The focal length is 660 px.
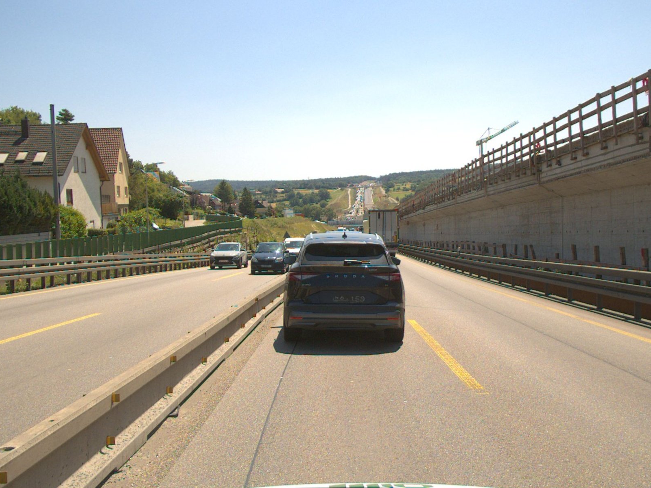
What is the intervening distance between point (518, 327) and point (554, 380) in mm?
4455

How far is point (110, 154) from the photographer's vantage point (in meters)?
76.8

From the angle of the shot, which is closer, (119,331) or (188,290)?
(119,331)

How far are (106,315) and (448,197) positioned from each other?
40.3m

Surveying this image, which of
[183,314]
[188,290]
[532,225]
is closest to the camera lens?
[183,314]

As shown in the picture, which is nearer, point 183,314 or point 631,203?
point 183,314

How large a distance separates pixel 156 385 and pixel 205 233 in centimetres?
4717

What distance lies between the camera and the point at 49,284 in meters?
22.5

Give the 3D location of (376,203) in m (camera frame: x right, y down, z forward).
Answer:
(4.38, -3.26, 56.01)

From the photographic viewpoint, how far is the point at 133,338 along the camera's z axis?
10459 mm

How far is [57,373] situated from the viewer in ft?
25.4

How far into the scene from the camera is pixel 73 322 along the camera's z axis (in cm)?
1236

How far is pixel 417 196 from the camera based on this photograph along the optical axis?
72.6m

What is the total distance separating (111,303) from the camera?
53.4 ft

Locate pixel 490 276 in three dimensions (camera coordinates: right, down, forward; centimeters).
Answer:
(692, 130, 2726)

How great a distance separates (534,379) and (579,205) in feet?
67.4

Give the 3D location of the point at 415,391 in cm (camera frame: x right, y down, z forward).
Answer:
(91, 143, 666)

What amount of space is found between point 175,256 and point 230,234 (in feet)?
73.5

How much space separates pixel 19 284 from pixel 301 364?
18.1 m

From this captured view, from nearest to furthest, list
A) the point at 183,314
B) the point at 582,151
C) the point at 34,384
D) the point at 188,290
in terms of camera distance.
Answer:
the point at 34,384 < the point at 183,314 < the point at 188,290 < the point at 582,151

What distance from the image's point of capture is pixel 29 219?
127 feet

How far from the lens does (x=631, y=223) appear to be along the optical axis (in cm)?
2156

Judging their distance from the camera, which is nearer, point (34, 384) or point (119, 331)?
point (34, 384)
